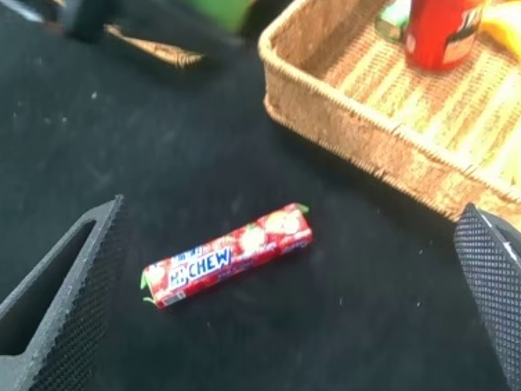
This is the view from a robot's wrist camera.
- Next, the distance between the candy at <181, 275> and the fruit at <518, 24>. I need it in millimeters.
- Roughly 349 mm
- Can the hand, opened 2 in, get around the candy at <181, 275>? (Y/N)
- Y
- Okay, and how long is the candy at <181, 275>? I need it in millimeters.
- Roughly 125 mm
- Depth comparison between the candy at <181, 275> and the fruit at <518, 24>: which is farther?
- The fruit
